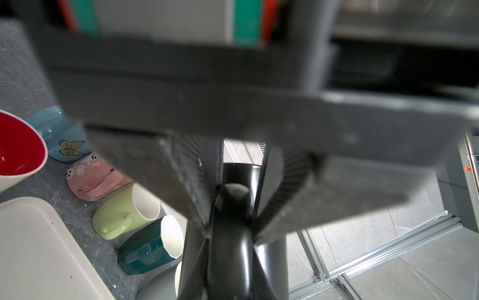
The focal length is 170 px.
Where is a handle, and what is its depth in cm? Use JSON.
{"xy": [108, 235], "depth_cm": 29.9}
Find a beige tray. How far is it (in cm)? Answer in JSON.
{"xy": [47, 269], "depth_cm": 23.6}
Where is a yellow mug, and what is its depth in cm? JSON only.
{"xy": [130, 209], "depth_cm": 30.1}
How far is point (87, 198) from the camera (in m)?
0.318
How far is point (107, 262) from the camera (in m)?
0.321
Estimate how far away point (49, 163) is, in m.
0.293
